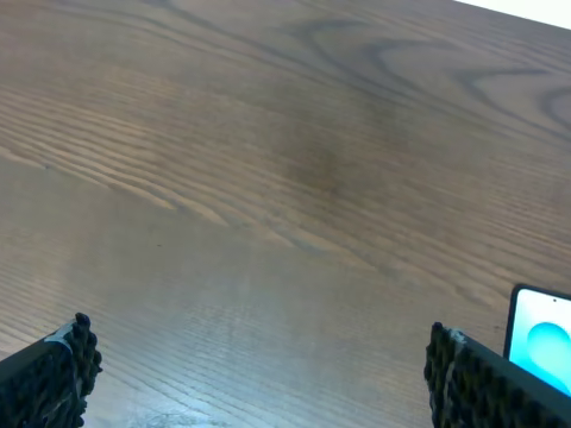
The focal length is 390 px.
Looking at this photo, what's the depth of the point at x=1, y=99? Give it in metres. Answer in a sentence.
Measured from the camera, the point at x=1, y=99 is 0.431 metres away.
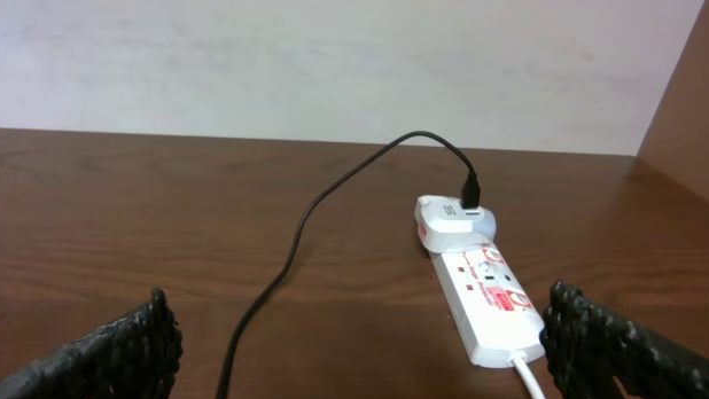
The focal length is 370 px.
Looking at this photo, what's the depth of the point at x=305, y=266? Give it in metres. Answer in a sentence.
Measured from the camera, the point at x=305, y=266 is 0.356 metres away.
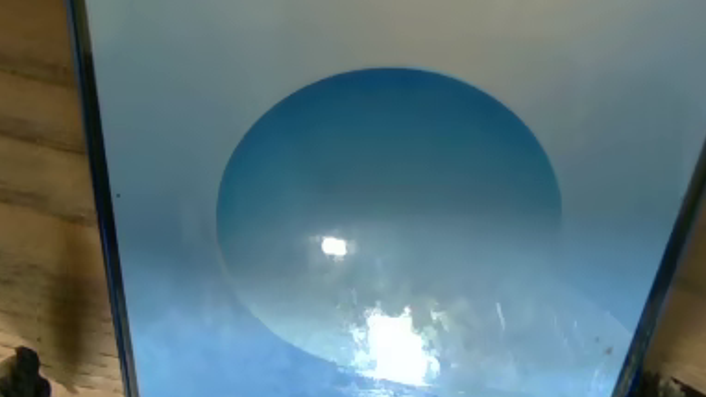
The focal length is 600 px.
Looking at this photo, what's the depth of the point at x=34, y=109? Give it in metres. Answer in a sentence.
Measured from the camera, the point at x=34, y=109 is 0.079 metres away.
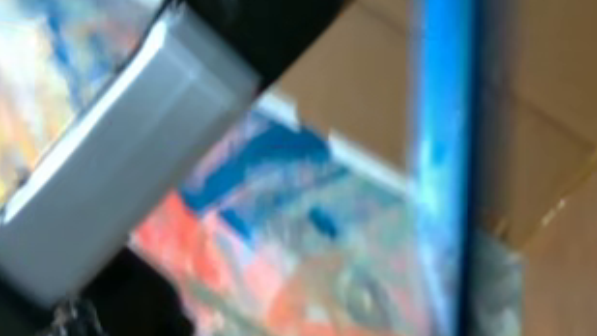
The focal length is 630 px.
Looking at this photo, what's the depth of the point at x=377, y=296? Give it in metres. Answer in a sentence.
Measured from the camera, the point at x=377, y=296 is 1.083 metres away.
